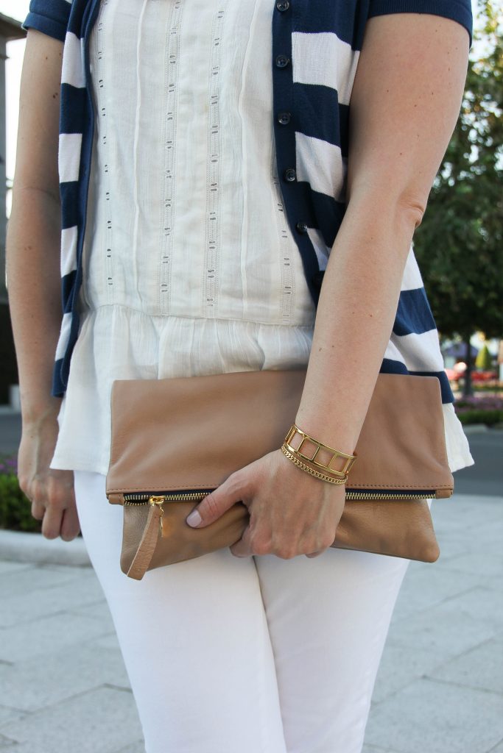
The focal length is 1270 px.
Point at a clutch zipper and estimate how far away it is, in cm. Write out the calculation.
Position in the image: (202, 493)
Endpoints: (124, 498), (436, 493)
Size in pixels = √((436 - 124)² + (498 - 493)²) = 312 px
Physical size ≈ 26.5 cm
Distance = focal length × physical size / size in pixels = 1270 × 26.5 / 312 = 107.9 cm
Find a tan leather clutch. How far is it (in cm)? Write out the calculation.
Position in the image: (251, 427)
Endpoints: (109, 463), (447, 463)
Size in pixels = 447 - 109 = 338 px
Physical size ≈ 29.5 cm
Distance = focal length × physical size / size in pixels = 1270 × 29.5 / 338 = 110.8 cm
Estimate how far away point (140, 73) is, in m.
1.18
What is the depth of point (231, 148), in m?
1.14
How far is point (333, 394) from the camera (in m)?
1.06
